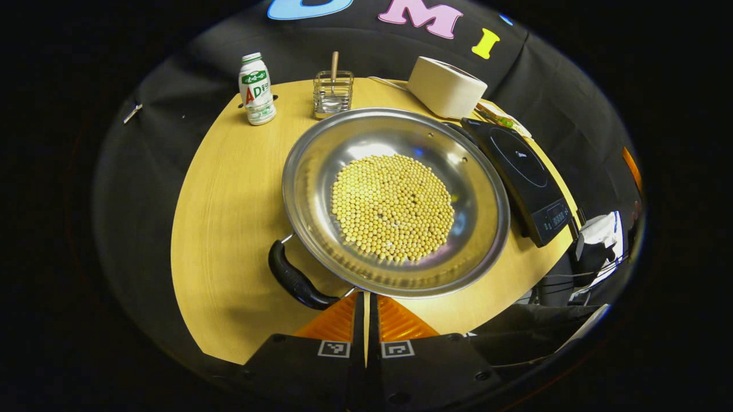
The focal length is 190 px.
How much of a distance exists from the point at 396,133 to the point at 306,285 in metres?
0.248

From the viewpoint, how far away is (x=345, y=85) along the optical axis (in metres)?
0.259

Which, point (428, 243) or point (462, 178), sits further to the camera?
point (462, 178)

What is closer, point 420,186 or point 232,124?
point 420,186

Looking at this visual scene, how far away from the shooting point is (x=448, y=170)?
0.257 metres

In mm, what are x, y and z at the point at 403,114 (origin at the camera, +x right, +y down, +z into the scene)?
(52, -150, 235)

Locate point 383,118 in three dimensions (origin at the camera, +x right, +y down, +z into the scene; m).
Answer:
(0.024, -0.140, 0.237)

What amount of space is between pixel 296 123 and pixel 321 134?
0.174m

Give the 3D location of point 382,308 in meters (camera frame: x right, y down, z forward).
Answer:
(0.011, 0.080, 0.110)

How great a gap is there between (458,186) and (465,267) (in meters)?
0.138

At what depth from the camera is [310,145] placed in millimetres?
193

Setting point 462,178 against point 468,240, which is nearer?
point 468,240

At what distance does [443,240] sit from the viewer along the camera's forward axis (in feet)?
0.704

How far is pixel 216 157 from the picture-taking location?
24.5cm

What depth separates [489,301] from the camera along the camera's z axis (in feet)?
0.624

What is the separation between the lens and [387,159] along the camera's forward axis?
0.865 feet

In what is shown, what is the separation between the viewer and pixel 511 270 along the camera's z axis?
21.7 cm

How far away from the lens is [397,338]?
0.240 feet

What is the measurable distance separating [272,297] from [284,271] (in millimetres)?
74

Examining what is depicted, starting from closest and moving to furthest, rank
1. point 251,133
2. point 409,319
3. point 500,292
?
point 409,319
point 500,292
point 251,133

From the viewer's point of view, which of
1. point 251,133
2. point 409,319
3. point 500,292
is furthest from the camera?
point 251,133

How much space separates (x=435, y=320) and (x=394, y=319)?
133 millimetres

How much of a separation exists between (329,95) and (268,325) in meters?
0.411
